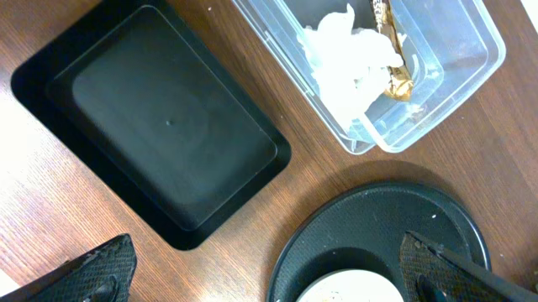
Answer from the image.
Q: From the tips of the fingers, how far is it to the foil wrapper located at (x=398, y=91)?
[a] 60.1 cm
[b] 34.4 cm
[c] 183.6 cm
[d] 105.0 cm
A: b
Q: Under 40 cm from my fingertips to the round black tray located at (x=348, y=237)?
[a] Yes
[b] No
A: a
